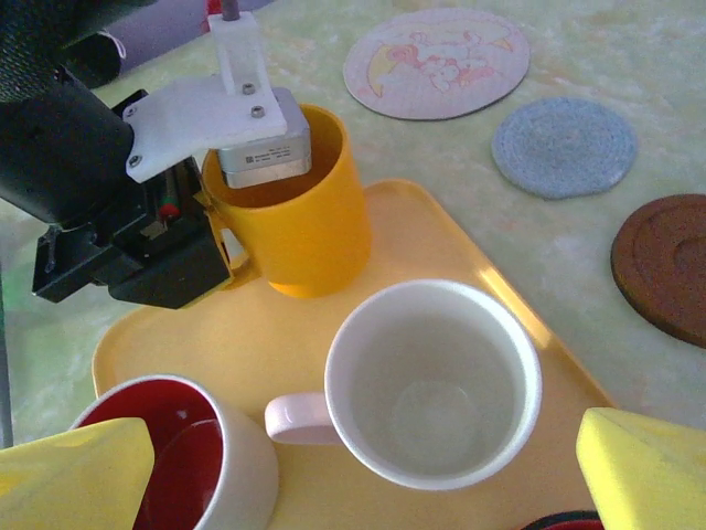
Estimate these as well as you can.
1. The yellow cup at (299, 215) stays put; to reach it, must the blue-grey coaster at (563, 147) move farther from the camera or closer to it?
closer
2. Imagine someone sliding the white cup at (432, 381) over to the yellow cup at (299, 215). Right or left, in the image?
left
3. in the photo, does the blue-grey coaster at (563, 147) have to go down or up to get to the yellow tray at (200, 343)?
down
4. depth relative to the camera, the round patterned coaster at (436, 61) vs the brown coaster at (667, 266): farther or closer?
farther
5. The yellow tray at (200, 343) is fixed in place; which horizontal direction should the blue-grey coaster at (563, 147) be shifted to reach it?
left
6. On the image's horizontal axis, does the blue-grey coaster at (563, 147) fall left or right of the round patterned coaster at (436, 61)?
right
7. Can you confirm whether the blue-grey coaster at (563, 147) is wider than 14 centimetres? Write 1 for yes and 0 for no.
0
